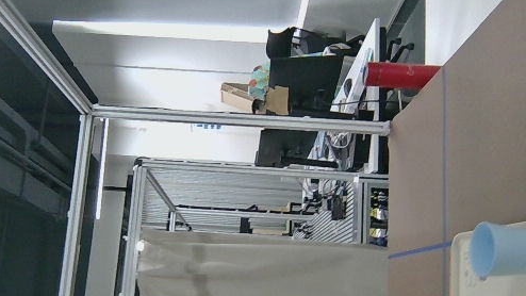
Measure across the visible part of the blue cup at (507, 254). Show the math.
True size ≈ 6.6 cm
Edge pixels: (507, 226), (507, 274)
Size in the image = 274 - 226 = 48 px
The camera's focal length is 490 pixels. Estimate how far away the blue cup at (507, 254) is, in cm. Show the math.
Depth = focal length · true size / size in the image = 490 · 6.6 / 48 = 67.4 cm
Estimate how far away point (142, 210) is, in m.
2.070
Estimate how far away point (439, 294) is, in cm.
104.9
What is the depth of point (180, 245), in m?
2.007
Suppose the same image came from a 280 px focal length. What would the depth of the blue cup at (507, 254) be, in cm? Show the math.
Depth = focal length · true size / size in the image = 280 · 6.6 / 48 = 38.5 cm
